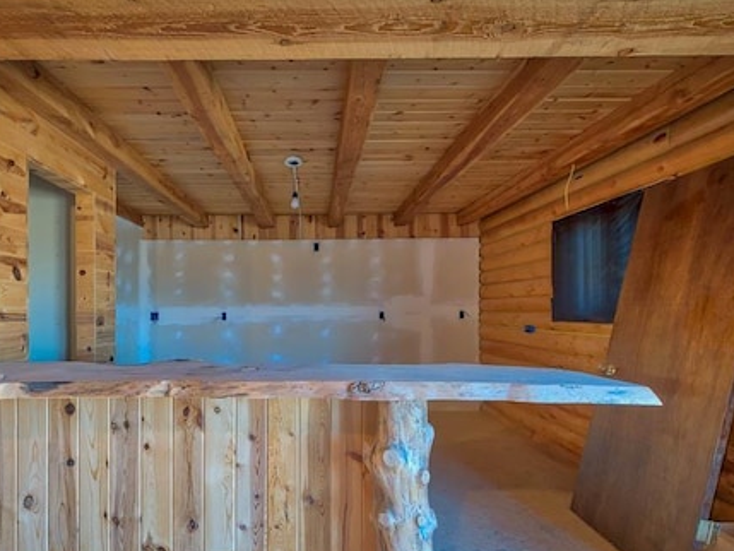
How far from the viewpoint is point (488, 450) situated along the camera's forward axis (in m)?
3.98

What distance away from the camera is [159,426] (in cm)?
167

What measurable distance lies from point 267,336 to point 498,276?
8.94 feet

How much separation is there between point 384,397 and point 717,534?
1755mm

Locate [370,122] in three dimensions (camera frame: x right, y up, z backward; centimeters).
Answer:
(0, 86, -262)

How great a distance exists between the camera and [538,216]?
4.39m

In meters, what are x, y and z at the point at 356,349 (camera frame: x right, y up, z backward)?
(-0.16, -0.91, -5.34)

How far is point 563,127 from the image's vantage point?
3.00m

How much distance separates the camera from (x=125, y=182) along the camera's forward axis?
3636 millimetres

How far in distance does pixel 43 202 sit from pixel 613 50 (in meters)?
3.17

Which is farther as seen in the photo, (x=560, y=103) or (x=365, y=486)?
(x=560, y=103)

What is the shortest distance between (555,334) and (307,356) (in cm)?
266

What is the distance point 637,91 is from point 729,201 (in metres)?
0.69

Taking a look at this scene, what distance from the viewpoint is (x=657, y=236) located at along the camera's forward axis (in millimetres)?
2852

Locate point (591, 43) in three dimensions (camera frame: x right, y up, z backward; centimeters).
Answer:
(66, 69, -150)

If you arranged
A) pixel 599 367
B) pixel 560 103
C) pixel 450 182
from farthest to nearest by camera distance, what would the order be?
1. pixel 450 182
2. pixel 599 367
3. pixel 560 103

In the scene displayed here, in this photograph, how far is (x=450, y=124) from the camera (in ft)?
9.32

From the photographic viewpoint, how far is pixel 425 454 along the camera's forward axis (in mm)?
1543

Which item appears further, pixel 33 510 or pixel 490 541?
pixel 490 541

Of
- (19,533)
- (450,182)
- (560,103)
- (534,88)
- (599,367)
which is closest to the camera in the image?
(19,533)

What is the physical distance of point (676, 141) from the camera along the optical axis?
275 centimetres

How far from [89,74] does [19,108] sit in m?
0.36

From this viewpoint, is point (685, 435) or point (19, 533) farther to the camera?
point (685, 435)
